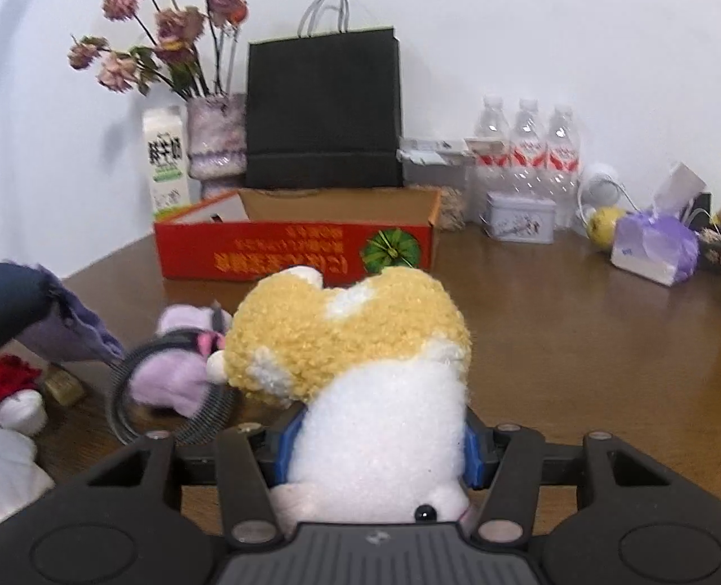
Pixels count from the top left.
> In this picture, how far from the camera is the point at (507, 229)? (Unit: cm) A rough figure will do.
59
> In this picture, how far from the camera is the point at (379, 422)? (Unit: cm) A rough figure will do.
10
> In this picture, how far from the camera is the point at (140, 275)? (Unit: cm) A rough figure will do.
50
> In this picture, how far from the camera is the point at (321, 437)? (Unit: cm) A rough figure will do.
10
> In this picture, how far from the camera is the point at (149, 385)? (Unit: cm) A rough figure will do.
22
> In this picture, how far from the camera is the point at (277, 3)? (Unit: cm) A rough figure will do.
64
